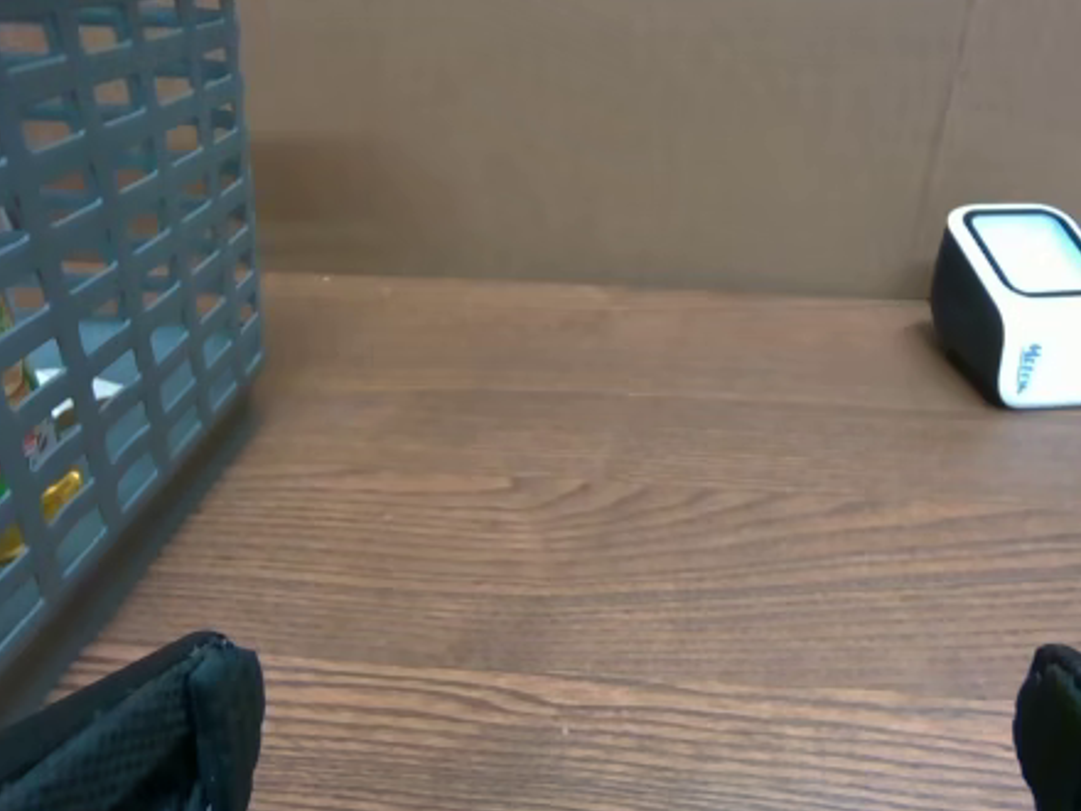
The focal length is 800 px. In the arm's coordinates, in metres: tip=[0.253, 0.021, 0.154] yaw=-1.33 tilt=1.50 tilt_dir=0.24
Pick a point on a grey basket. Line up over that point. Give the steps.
Grey basket: pixel (42, 74)
Going straight down, the gripper lands: below the image
Error right in the image ≈ -0.176 m
Error up in the image ≈ 0.184 m
Image right, in the arm's axes = (cos(yaw), sin(yaw)) = (cos(-1.33), sin(-1.33)) = (0.238, -0.971)
Image up, in the arm's axes = (-sin(yaw), cos(yaw)) = (0.971, 0.238)
Move = error right * image right + error up * image up = -0.176 * (0.238, -0.971) + 0.184 * (0.971, 0.238) = (0.137, 0.215) m
New position = tip + move = (0.253, 0.021) + (0.137, 0.215) = (0.390, 0.236) m
Length of the move = sqrt(0.137^2 + 0.215^2) = 0.255 m
Lined up to begin with (within 0.02 m)? 0.255 >= 0.02, so no
